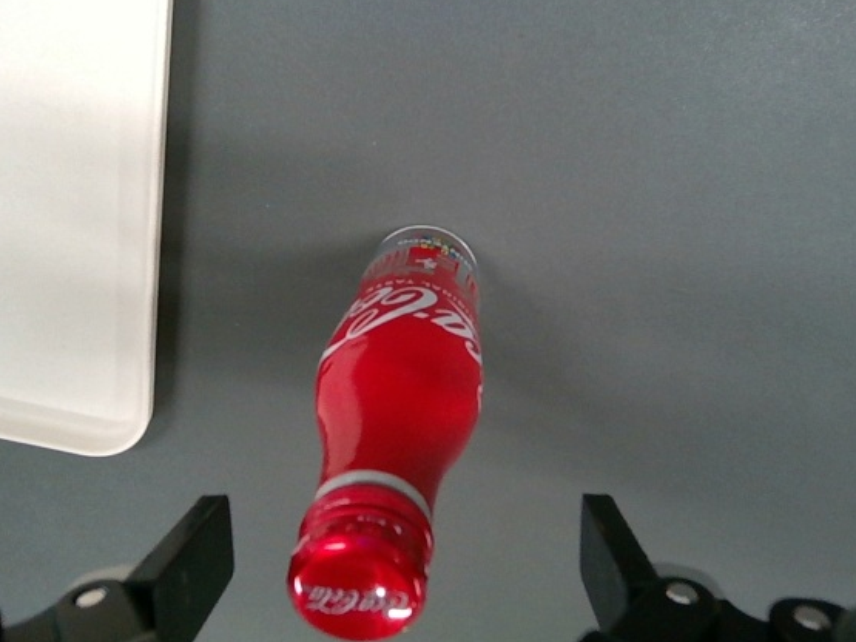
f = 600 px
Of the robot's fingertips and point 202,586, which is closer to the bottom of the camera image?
Point 202,586

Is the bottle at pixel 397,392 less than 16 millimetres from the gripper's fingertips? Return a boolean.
False

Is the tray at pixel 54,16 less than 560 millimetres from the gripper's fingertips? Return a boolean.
True

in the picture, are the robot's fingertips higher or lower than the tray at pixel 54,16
Lower

